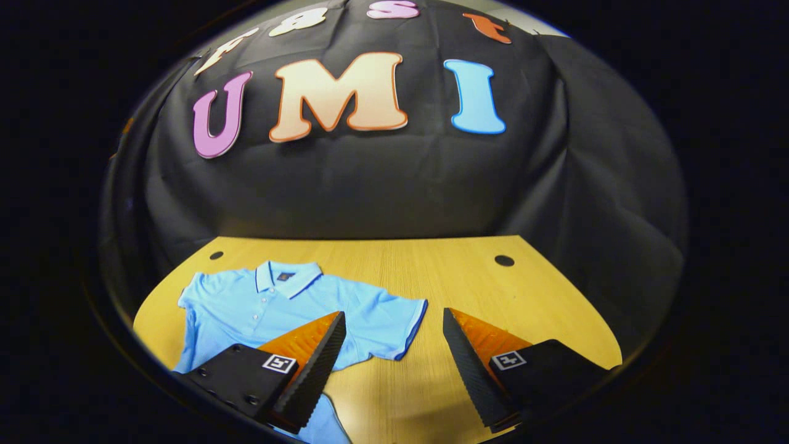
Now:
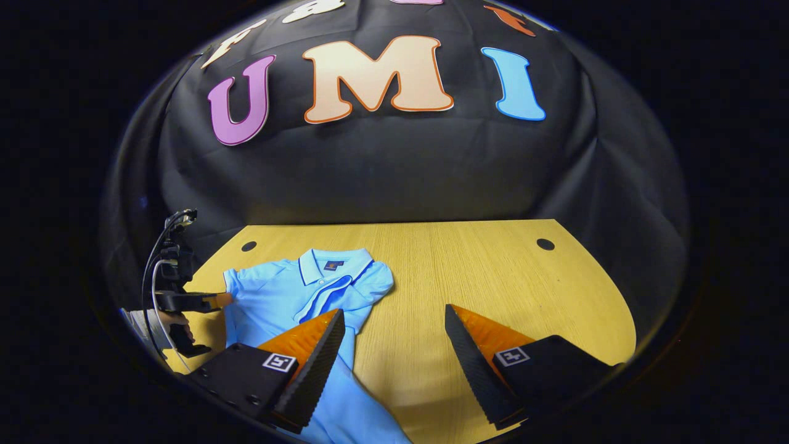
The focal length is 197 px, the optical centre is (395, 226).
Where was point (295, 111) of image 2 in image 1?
[264, 128]
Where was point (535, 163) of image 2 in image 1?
[495, 178]
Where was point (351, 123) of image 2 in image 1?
[310, 141]
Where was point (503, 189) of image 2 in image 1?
[461, 205]
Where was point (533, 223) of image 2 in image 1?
[493, 240]
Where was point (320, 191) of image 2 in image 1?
[281, 206]
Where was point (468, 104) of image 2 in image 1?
[424, 120]
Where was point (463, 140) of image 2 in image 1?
[416, 158]
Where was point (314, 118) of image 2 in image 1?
[277, 137]
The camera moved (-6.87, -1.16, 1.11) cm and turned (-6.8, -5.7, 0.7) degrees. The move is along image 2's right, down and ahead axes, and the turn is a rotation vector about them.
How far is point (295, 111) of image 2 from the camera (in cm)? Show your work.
Same point in image 1: (264, 128)
Lens distortion: too large to triangulate
Estimated depth ~ 36.0 cm
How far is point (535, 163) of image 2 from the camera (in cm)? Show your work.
Same point in image 1: (495, 178)
Lens distortion: too large to triangulate
Estimated depth ~ 43.1 cm
